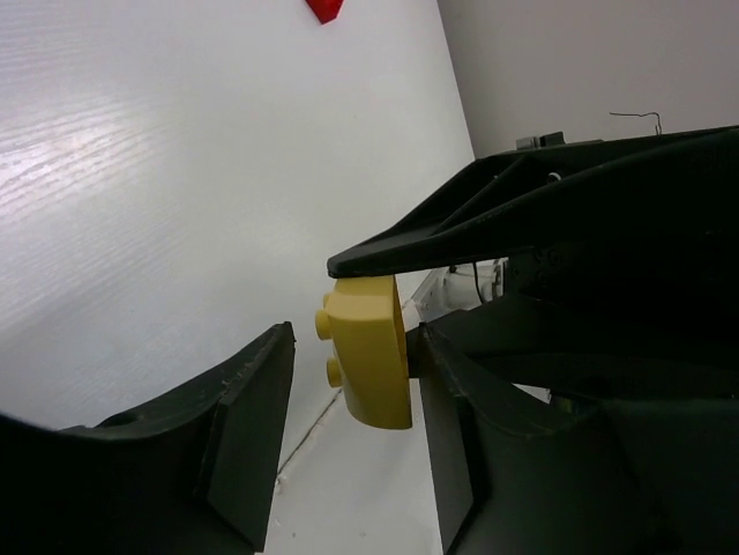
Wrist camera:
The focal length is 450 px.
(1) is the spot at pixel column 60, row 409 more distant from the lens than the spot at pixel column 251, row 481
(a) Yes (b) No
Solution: a
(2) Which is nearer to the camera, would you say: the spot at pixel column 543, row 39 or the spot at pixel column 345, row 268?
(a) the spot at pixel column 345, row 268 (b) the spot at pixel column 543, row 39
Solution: a
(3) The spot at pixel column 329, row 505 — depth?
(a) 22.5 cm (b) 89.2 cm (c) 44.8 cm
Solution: c
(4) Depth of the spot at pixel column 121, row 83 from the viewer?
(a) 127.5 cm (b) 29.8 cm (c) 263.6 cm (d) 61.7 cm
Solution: b
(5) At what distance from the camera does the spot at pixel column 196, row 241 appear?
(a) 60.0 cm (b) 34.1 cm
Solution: b
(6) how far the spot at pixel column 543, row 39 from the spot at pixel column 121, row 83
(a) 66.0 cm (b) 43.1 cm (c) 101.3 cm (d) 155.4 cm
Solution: a
